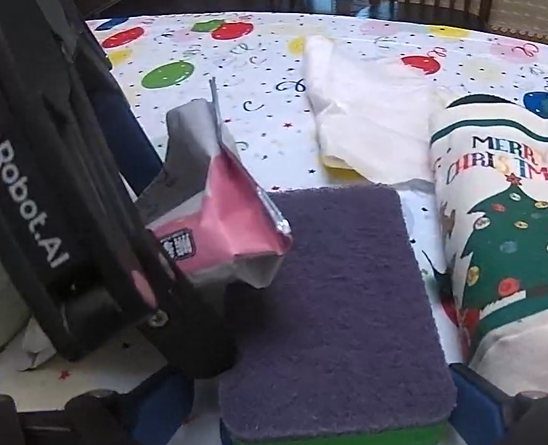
<question>Estimate depth: point column 250, row 138.</question>
<answer>29.7 cm</answer>
<question>Is point column 58, row 308 at a shallower depth than point column 501, row 172? Return a boolean.</question>
<answer>true</answer>
<question>Does point column 332, row 4 or point column 305, row 232 sit farther from the camera?</question>
<answer>point column 332, row 4</answer>
<question>checking depth order, point column 161, row 273 or point column 537, row 197 nearer the camera?</question>
<answer>point column 161, row 273</answer>
